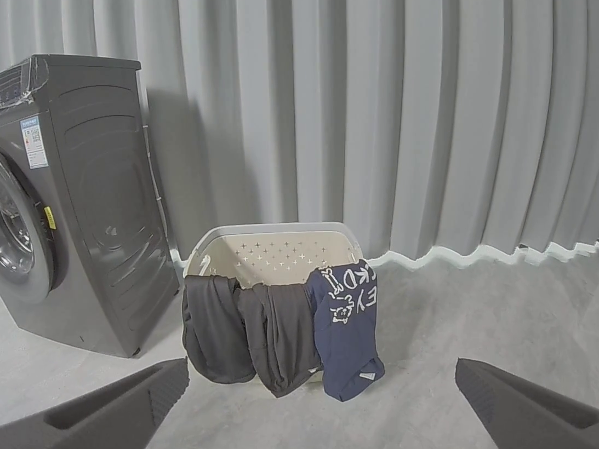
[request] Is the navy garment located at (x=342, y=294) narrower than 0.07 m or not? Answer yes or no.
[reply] No.
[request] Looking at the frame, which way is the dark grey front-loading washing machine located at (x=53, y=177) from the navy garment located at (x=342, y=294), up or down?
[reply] Up.
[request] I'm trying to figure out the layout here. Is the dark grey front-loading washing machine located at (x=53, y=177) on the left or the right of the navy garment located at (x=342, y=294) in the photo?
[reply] Left.
